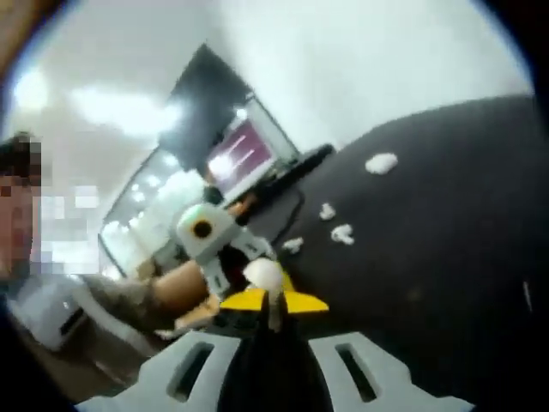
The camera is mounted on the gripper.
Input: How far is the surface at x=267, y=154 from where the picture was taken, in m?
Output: 0.74 m
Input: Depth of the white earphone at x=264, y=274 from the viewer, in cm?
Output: 12 cm
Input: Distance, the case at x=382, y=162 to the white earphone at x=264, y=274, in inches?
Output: 10 in
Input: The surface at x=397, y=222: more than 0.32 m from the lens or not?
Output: no
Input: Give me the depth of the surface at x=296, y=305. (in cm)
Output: 9 cm
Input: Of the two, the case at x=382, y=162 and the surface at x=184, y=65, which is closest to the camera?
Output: the case at x=382, y=162
